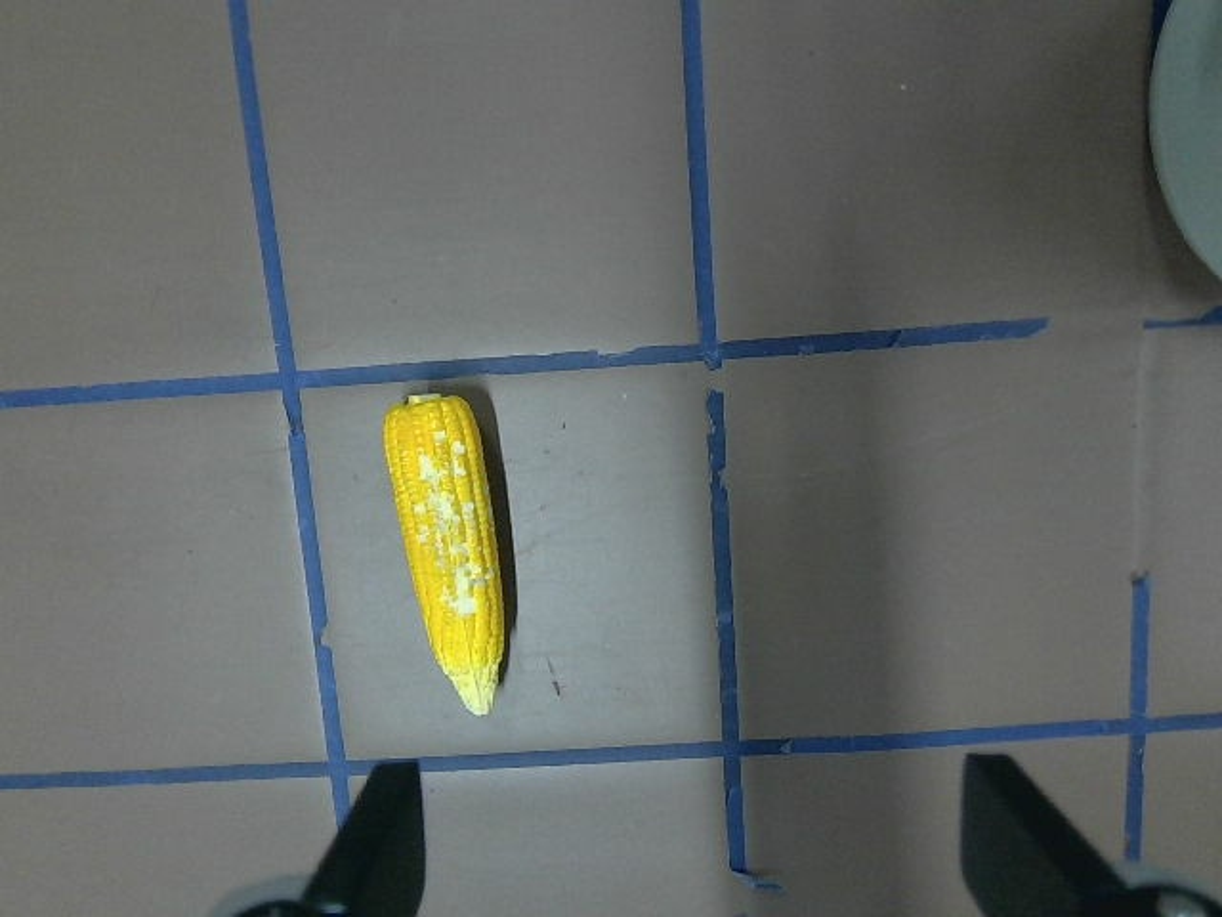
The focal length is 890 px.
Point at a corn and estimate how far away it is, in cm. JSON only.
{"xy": [434, 453], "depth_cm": 45.8}
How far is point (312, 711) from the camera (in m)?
0.539
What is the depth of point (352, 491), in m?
0.511
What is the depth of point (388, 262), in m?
0.483
